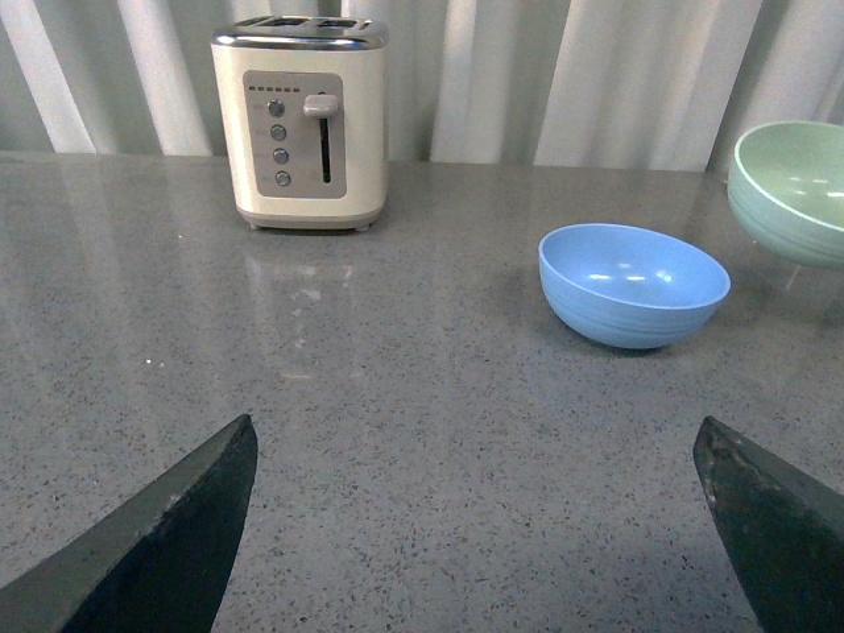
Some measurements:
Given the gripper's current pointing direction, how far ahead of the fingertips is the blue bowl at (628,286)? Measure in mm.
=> About 319 millimeters
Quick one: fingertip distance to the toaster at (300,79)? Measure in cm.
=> About 42.7 centimeters
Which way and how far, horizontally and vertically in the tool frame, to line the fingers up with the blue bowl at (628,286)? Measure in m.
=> Right: 0.165 meters, down: 0.124 meters
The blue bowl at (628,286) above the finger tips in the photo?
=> Yes
